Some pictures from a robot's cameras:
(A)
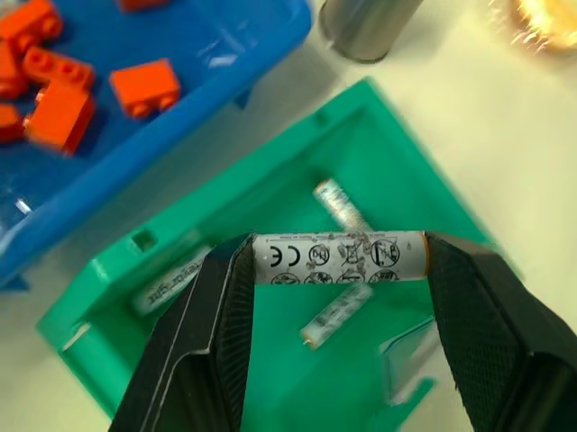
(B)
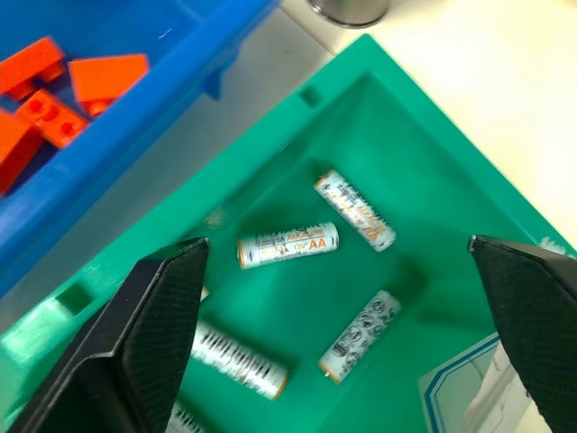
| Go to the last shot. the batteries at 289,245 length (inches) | 2.2 |
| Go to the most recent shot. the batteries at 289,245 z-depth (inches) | 7.4 |
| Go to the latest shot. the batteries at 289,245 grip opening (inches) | 0.6 |
